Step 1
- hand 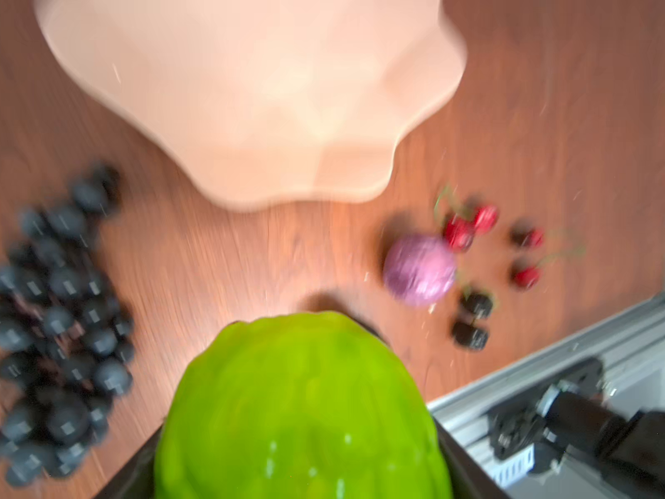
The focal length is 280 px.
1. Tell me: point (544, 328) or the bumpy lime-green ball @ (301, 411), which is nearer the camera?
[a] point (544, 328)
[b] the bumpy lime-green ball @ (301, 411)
[b] the bumpy lime-green ball @ (301, 411)
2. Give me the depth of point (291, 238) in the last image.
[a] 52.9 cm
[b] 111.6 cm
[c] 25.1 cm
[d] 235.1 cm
[c] 25.1 cm
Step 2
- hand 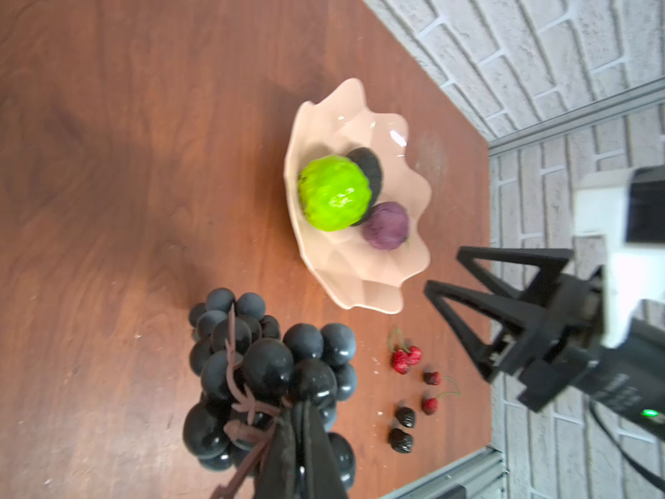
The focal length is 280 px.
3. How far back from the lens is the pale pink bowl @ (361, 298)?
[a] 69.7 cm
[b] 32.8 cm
[b] 32.8 cm
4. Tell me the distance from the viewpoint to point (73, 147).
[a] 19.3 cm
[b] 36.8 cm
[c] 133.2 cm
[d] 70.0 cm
[a] 19.3 cm
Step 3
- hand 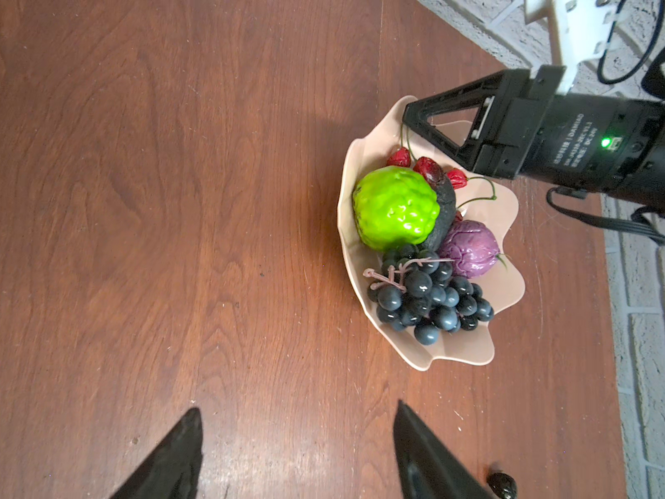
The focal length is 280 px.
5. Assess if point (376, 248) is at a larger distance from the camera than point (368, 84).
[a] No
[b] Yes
[a] No
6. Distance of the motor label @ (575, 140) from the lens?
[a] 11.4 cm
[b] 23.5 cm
[b] 23.5 cm
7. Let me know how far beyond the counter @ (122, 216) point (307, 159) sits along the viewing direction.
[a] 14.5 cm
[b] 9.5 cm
[b] 9.5 cm
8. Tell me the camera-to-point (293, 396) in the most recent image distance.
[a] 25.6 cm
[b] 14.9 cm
[a] 25.6 cm
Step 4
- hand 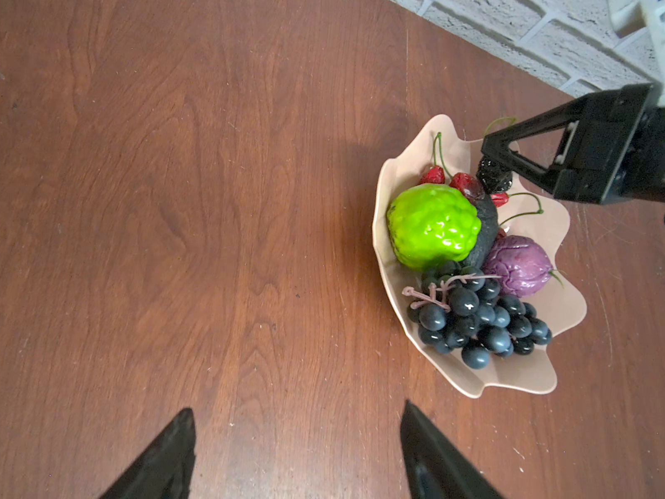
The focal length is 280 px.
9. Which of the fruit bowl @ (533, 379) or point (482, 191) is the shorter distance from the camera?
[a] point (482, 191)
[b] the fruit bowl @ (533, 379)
[b] the fruit bowl @ (533, 379)
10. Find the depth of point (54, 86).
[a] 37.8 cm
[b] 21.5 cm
[b] 21.5 cm
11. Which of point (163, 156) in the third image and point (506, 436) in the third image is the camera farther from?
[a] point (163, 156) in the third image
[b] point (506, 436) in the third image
[b] point (506, 436) in the third image
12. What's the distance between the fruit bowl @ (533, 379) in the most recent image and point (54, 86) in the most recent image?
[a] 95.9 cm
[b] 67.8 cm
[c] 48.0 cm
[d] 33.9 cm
[c] 48.0 cm
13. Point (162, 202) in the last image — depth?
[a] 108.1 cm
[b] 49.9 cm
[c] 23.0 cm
[c] 23.0 cm
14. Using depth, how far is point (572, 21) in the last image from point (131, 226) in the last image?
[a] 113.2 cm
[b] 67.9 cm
[b] 67.9 cm
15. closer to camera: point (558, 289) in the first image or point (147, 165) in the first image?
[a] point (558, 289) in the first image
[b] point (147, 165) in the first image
[b] point (147, 165) in the first image
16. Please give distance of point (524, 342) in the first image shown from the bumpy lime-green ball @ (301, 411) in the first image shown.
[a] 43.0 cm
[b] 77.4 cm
[a] 43.0 cm
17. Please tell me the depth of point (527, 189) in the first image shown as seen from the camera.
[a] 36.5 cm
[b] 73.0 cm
[a] 36.5 cm
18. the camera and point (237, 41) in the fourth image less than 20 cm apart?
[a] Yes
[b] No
[b] No
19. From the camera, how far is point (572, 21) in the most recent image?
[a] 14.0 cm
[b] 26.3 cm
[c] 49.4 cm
[c] 49.4 cm
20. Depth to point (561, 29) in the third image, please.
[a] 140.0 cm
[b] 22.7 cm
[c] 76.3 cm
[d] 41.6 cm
[b] 22.7 cm
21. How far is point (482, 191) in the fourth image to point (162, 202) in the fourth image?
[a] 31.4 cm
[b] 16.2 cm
[a] 31.4 cm
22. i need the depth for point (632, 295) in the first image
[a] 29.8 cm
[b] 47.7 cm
[b] 47.7 cm
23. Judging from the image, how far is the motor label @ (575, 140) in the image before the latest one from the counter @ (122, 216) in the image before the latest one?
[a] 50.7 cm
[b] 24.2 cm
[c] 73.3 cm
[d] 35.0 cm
[d] 35.0 cm
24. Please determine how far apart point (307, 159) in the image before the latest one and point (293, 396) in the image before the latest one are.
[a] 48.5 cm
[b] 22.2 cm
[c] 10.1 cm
[b] 22.2 cm
